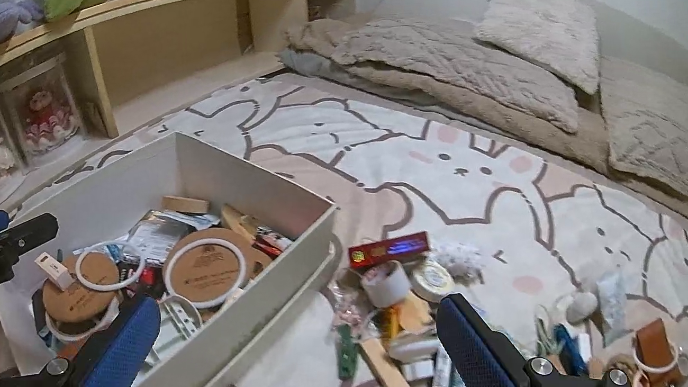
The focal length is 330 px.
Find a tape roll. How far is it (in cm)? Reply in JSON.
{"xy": [383, 286], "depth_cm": 30.0}
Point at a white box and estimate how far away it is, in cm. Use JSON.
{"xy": [212, 373], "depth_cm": 23.3}
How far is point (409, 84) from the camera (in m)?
0.738
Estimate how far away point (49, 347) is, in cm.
26.1
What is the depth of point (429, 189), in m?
0.501
